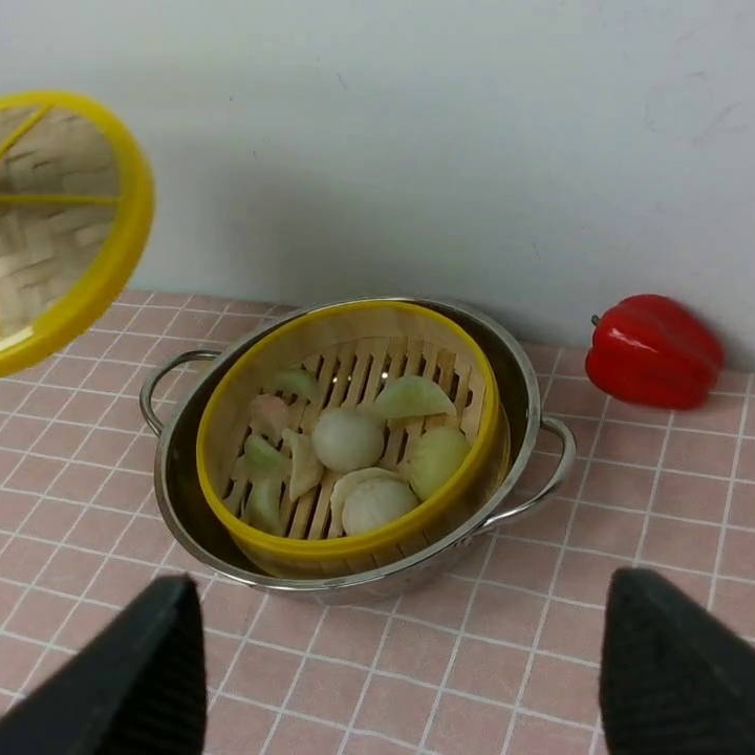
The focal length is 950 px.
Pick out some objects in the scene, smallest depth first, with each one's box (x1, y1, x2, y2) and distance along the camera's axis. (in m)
1. pale green dumpling: [408, 426, 471, 501], 0.626 m
2. metal pot: [139, 298, 576, 605], 0.659 m
3. red bell pepper: [585, 295, 725, 410], 0.670 m
4. pale green dumpling: [369, 375, 457, 420], 0.692 m
5. yellow-rimmed bamboo steamer basket: [196, 300, 510, 578], 0.766 m

